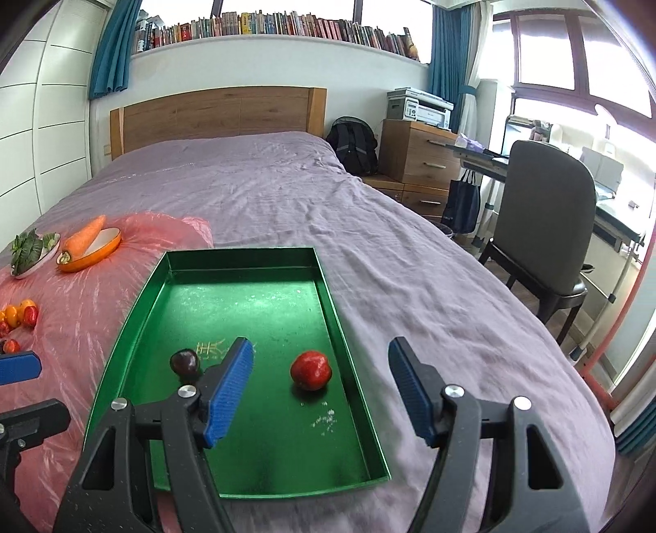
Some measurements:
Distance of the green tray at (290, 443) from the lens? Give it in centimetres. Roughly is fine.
Approximately 16 cm.
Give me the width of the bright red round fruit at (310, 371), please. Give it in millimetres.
Approximately 32 mm.
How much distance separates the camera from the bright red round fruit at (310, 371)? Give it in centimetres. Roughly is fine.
Approximately 19 cm.
